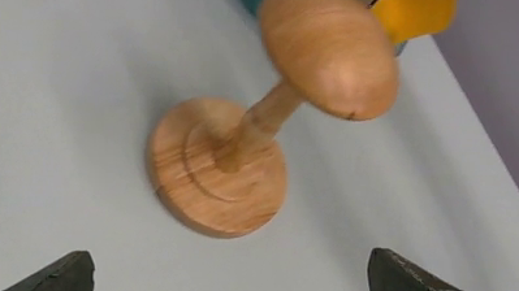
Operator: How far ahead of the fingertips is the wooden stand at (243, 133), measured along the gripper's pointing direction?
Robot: 26.9 cm
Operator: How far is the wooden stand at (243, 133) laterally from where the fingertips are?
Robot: Right: 1.1 cm
